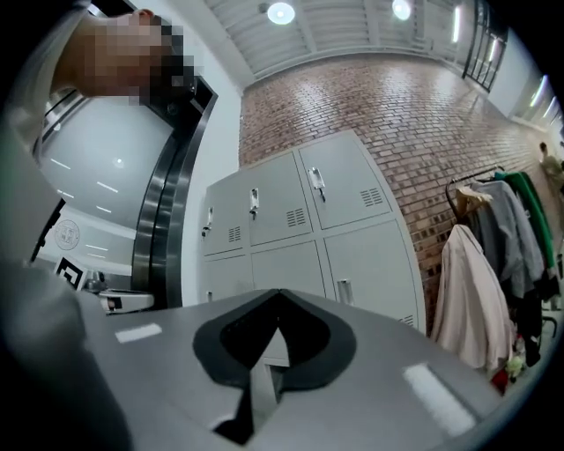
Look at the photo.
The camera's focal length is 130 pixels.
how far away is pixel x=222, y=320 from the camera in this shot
Approximately 6 cm
